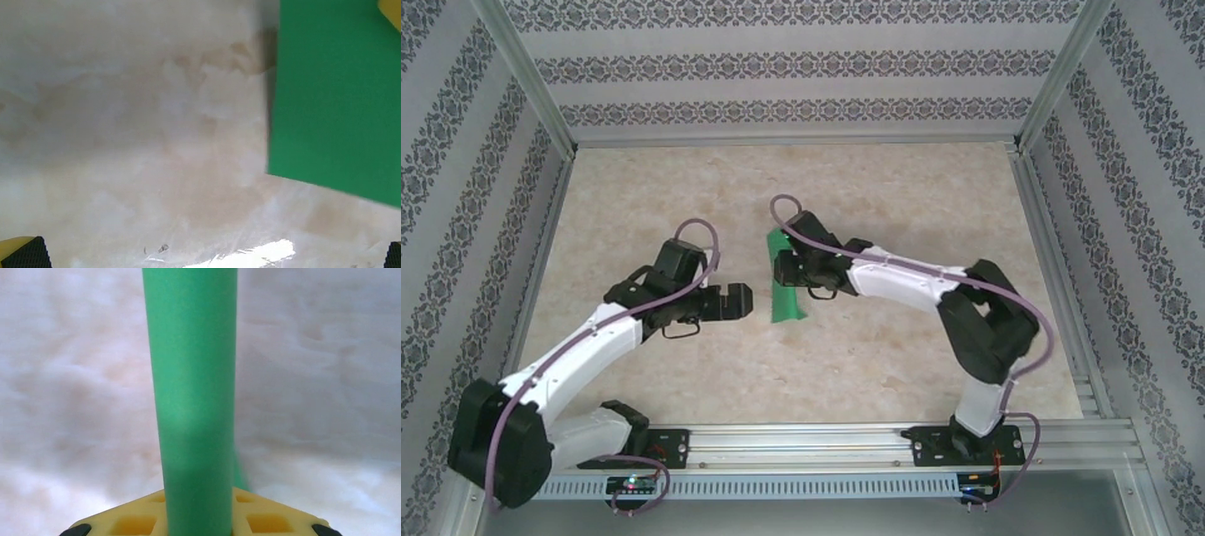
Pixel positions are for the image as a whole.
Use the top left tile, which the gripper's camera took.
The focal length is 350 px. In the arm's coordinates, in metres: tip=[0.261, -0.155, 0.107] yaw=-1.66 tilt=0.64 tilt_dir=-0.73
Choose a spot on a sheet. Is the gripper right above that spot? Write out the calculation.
Sheet: at (359, 93)
Going straight down, the gripper lands at: (140, 203)
Gap right in the image ≈ 0.094 m
Gap up in the image ≈ 0.058 m
Image right, in the arm's axes = (cos(yaw), sin(yaw)) = (cos(-1.66), sin(-1.66)) = (-0.089, -0.996)
Image up, in the arm's axes = (-sin(yaw), cos(yaw)) = (0.996, -0.089)
Move = gap right × image right + gap up × image up = 0.094 × (-0.089, -0.996) + 0.058 × (0.996, -0.089) = (0.049, -0.099) m
Goal = tip + move = (0.261, -0.155) + (0.049, -0.099) = (0.310, -0.254) m
Distance to move = √(0.049² + (-0.099)²) = 0.110 m
Lined up (within 0.02 m)? 0.110 ≥ 0.02, so no
